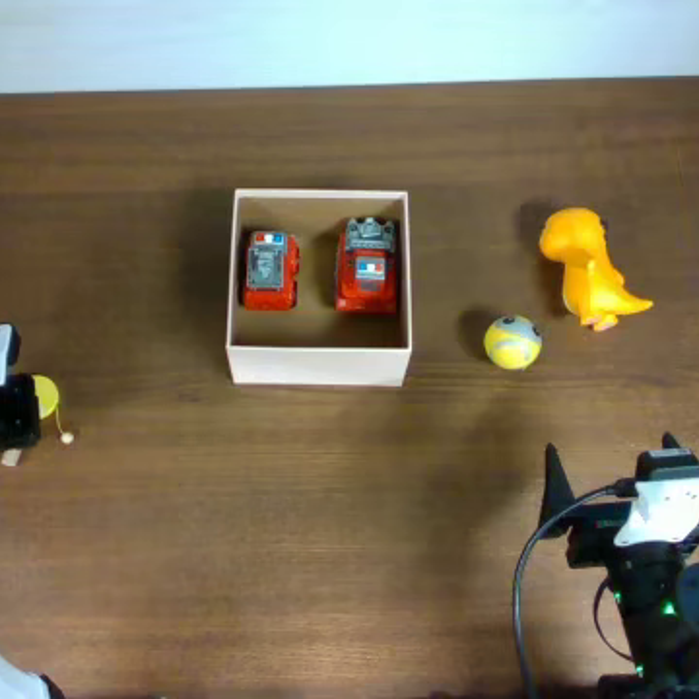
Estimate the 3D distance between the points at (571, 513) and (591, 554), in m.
0.045
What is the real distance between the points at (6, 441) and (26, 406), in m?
0.037
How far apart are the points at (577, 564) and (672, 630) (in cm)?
13.4
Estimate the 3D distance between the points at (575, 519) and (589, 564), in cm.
5.2
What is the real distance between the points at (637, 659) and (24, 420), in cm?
56.7
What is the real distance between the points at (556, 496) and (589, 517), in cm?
3.0
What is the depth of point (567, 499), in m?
0.715
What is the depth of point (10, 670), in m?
0.647
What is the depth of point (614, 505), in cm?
70.9
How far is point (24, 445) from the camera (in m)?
0.851
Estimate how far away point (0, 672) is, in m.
0.625
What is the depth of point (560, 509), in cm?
70.9
